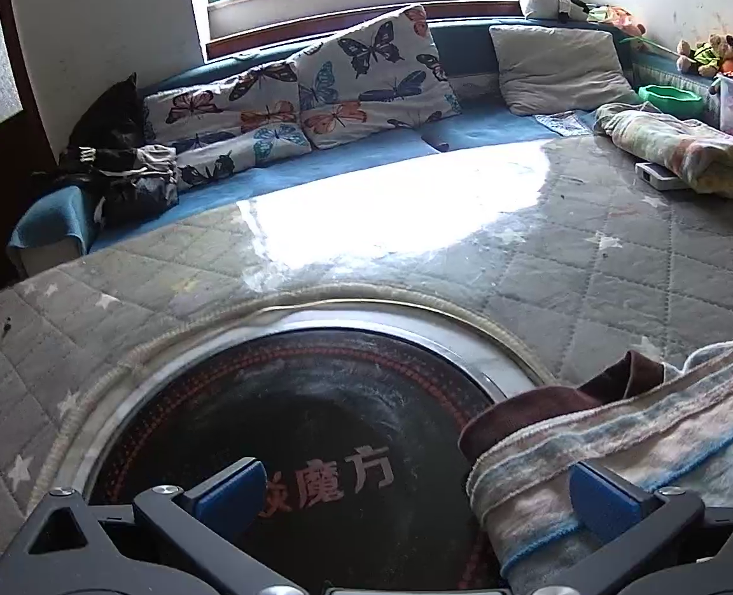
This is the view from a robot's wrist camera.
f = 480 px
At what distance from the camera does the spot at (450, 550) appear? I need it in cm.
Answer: 16.6 cm
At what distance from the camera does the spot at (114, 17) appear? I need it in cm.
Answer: 147.3 cm
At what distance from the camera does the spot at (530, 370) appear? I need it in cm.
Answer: 23.6 cm
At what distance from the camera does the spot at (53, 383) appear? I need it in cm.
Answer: 29.1 cm
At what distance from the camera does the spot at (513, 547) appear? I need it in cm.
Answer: 13.5 cm
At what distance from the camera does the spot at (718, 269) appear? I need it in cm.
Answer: 27.6 cm
